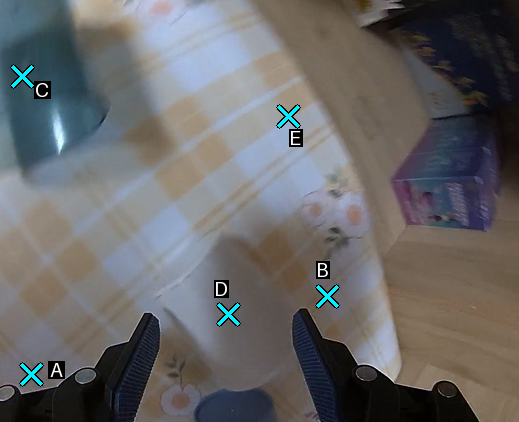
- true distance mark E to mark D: 0.145 meters
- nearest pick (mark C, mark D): mark C
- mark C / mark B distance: 0.265 meters
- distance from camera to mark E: 0.206 meters
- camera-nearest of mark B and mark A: mark A
